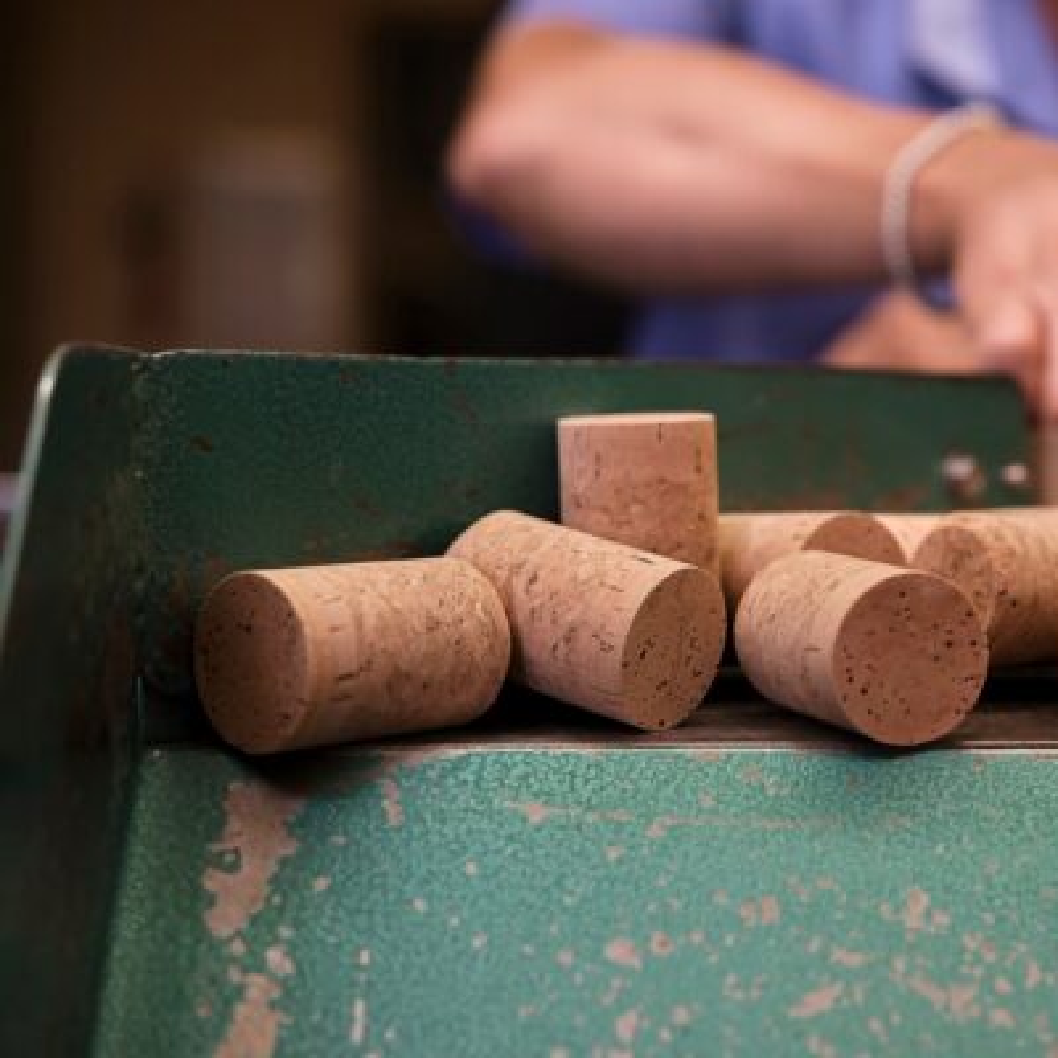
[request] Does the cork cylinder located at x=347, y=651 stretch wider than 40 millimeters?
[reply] no
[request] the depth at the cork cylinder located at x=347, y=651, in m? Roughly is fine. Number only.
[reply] 0.37
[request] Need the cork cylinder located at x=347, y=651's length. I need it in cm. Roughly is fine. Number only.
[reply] 4
